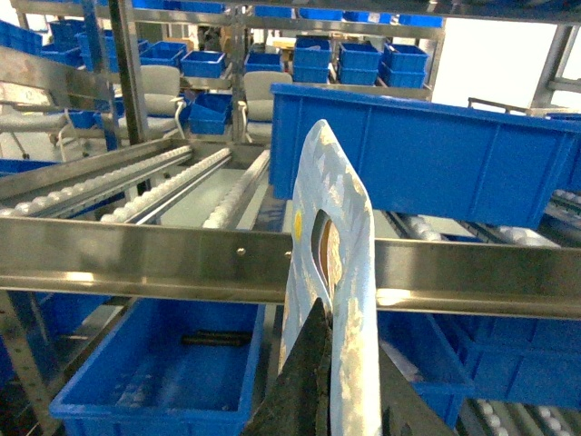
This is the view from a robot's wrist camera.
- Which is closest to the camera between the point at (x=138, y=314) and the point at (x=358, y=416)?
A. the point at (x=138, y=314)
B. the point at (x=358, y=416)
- B
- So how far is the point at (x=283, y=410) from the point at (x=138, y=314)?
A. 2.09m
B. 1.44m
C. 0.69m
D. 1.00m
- D
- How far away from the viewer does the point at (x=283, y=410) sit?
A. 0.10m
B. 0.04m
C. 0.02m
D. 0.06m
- D
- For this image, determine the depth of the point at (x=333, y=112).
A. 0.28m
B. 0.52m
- B
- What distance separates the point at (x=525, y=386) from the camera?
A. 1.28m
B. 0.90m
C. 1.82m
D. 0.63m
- B
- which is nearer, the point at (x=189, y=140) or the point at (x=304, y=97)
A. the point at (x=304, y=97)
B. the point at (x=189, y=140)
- A
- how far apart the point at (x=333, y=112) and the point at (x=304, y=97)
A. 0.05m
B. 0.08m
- A
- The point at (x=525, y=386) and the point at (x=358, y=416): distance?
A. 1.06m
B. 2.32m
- A
